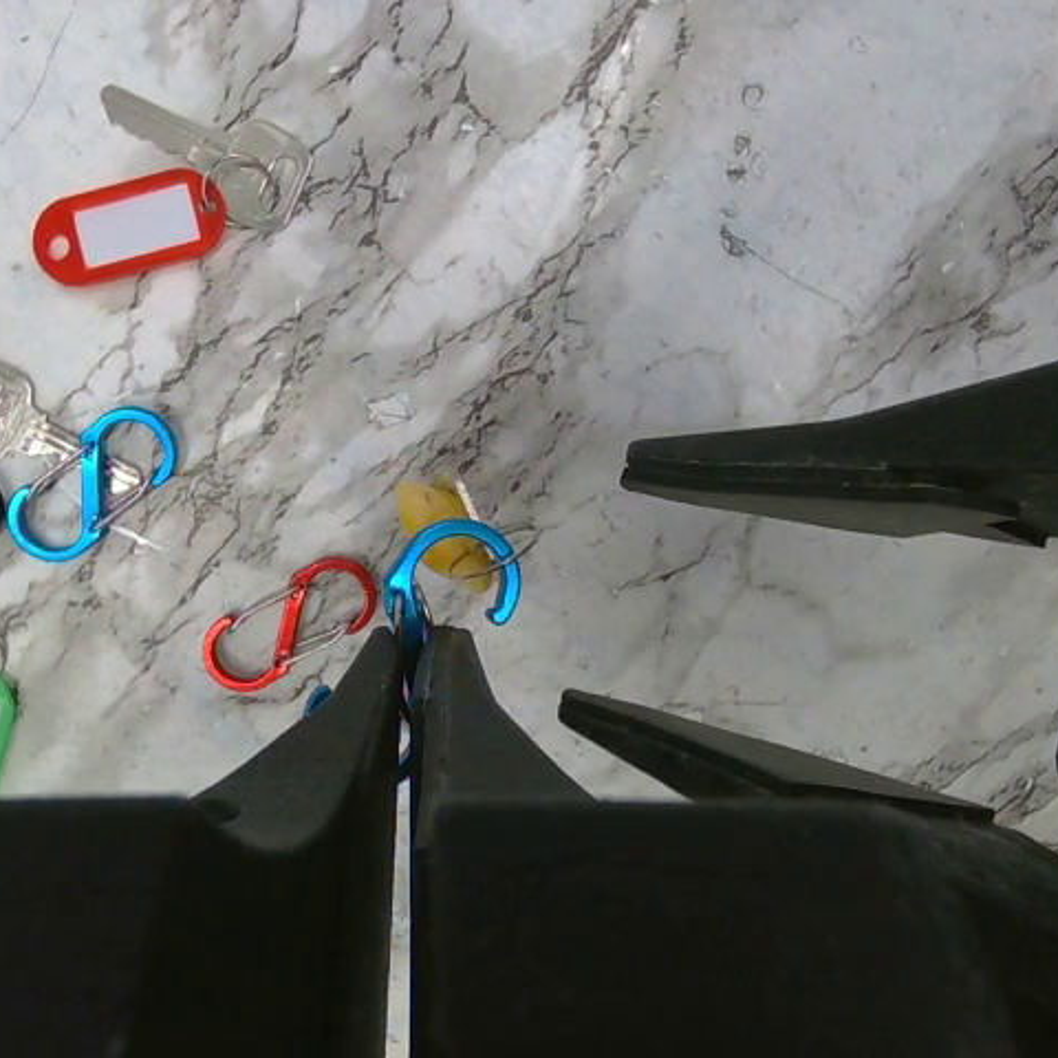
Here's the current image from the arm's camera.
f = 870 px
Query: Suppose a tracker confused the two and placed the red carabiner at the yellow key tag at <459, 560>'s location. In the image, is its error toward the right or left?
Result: Right
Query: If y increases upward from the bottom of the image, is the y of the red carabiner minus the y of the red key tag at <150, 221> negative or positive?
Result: Negative
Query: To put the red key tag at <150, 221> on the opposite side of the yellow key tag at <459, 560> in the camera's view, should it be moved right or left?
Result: Right
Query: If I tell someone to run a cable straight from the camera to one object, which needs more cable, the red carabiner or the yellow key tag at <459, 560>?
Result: The red carabiner
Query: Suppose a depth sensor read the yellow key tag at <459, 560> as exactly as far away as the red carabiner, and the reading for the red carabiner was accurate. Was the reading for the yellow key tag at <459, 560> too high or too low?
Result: Too high
